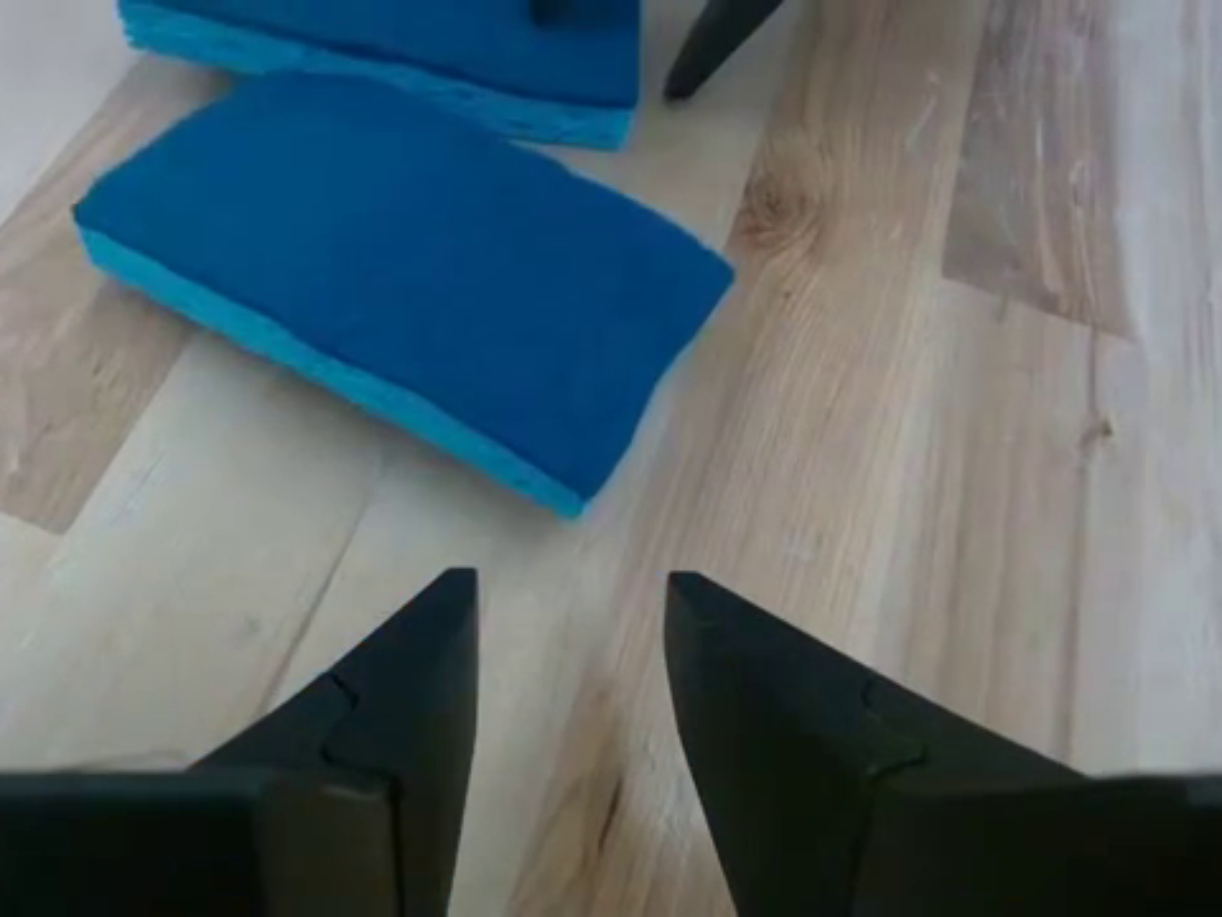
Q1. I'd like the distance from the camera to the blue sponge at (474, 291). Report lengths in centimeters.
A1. 14.1 cm from the camera.

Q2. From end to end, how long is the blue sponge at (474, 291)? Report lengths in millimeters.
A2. My estimate is 97 mm.

